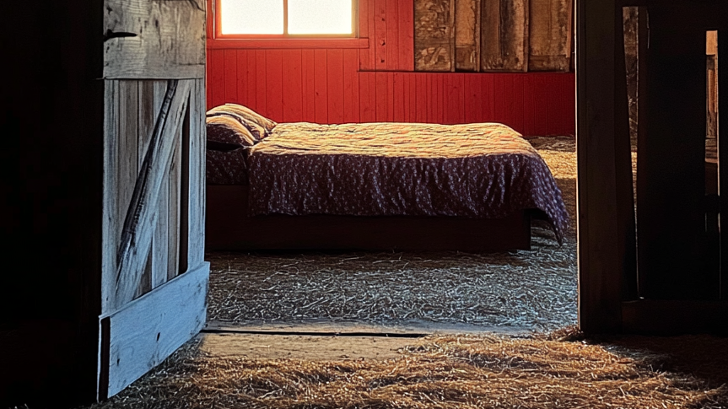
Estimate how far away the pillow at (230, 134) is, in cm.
502.0
